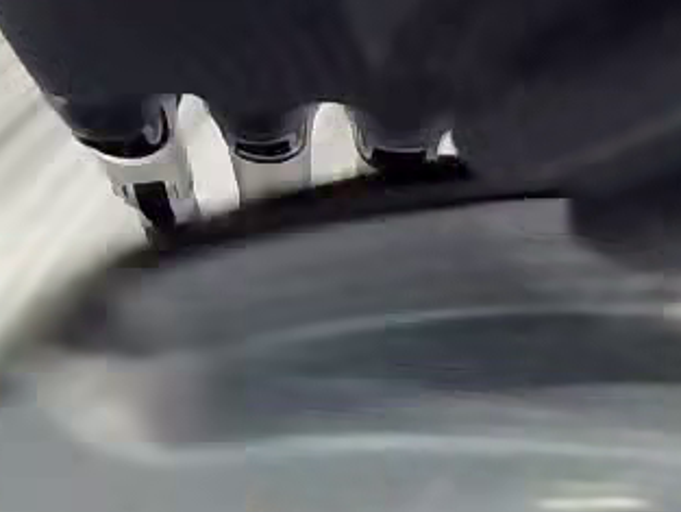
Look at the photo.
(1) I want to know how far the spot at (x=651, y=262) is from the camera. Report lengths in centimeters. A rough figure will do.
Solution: 8 cm
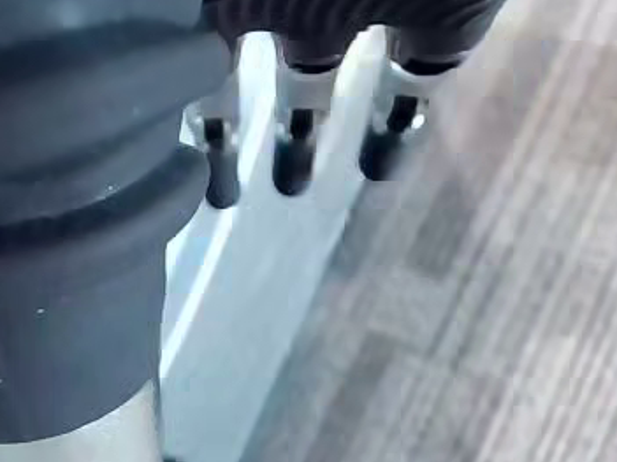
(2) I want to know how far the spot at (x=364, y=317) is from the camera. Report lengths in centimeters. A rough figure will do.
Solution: 43 cm
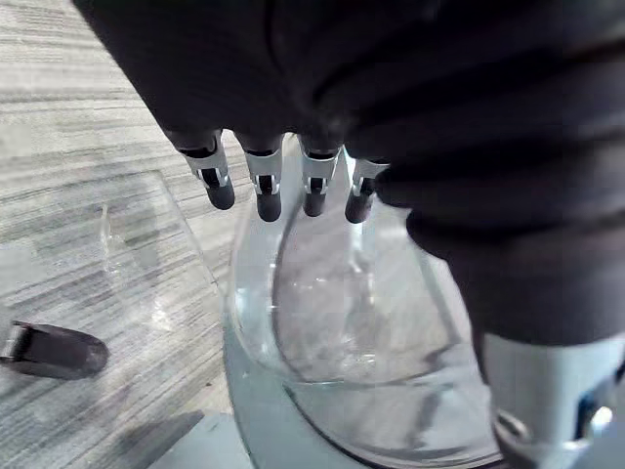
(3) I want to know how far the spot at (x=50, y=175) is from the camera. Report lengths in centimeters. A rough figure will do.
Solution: 48 cm
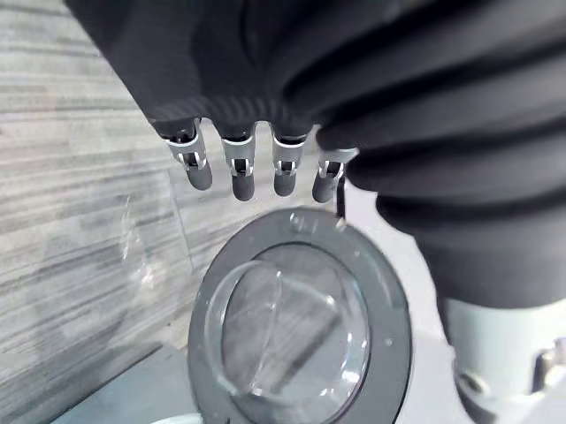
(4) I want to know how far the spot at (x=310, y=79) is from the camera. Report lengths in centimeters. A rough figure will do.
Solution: 6 cm
